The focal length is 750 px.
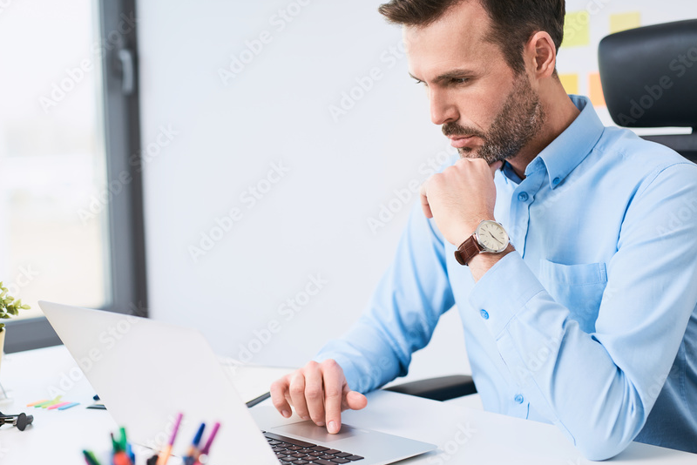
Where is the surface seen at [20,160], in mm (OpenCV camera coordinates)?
(-1024, -224, 2297)

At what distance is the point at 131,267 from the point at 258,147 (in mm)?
656

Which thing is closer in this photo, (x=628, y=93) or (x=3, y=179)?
(x=628, y=93)

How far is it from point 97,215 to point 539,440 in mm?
1983

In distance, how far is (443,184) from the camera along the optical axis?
115 centimetres

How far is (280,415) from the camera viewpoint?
3.49ft

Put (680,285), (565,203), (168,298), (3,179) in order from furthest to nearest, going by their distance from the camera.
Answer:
(168,298), (3,179), (565,203), (680,285)

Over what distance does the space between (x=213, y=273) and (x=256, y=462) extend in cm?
187

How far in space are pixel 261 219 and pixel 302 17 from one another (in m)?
0.68

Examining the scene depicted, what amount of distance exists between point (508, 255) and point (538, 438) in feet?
0.78

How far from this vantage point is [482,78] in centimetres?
121

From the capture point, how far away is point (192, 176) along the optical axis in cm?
261

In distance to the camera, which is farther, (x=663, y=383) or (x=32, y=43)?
(x=32, y=43)

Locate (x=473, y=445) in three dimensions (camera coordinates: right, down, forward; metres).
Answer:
(0.15, 0.26, 0.93)

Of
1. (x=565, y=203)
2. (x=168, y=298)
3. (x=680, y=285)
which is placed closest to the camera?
(x=680, y=285)

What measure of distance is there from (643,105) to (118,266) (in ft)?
6.27

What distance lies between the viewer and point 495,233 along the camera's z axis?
1.04 meters

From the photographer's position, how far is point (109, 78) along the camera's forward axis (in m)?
2.50

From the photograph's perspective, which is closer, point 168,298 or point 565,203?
point 565,203

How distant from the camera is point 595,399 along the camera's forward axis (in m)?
0.93

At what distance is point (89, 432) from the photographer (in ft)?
3.28

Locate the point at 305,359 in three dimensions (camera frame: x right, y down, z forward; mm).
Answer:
(-144, 419, 2493)

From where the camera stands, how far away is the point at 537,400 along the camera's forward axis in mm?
1183
